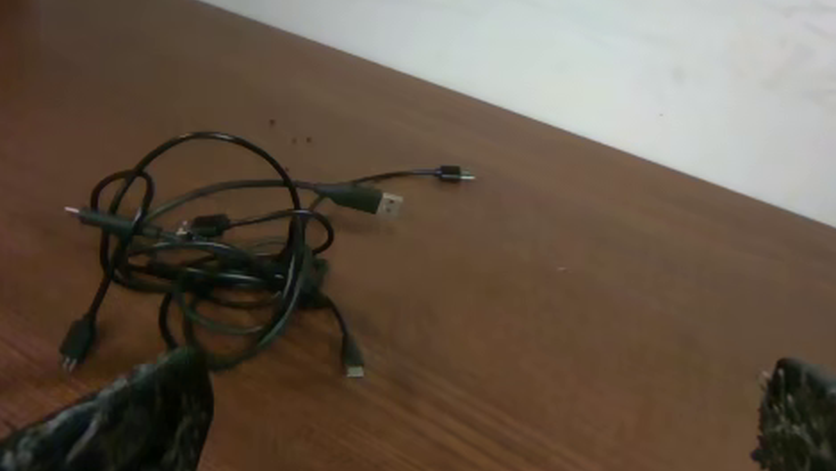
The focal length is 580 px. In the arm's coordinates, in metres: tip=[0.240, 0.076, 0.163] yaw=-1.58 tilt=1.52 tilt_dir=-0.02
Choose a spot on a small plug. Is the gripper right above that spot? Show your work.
Small plug: pixel (81, 332)
Spot straight below the gripper: below the image
Offset right in the image: about -0.179 m
Offset up in the image: about 0.145 m
Image right, in the arm's axes = (cos(yaw), sin(yaw)) = (cos(-1.58), sin(-1.58)) = (-0.009, -1.000)
Image up, in the arm's axes = (-sin(yaw), cos(yaw)) = (1.000, -0.009)
Move = offset right * image right + offset up * image up = -0.179 * (-0.009, -1.000) + 0.145 * (1.000, -0.009) = (0.147, 0.178) m
New position = tip + move = (0.240, 0.076) + (0.147, 0.178) = (0.387, 0.254) m
Distance to move = sqrt(0.147^2 + 0.178^2) = 0.231 m
Lined up (within 0.02 m)? 0.231 >= 0.02, so no
